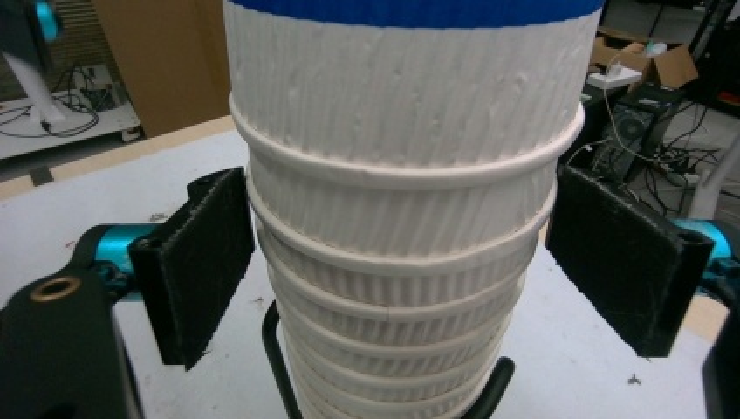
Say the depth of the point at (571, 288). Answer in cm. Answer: Somewhere near 32.5 cm.
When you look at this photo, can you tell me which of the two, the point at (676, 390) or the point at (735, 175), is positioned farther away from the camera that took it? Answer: That's the point at (735, 175).
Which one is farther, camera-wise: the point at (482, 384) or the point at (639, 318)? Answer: the point at (482, 384)
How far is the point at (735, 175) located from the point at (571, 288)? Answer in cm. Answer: They're about 192.1 cm apart.
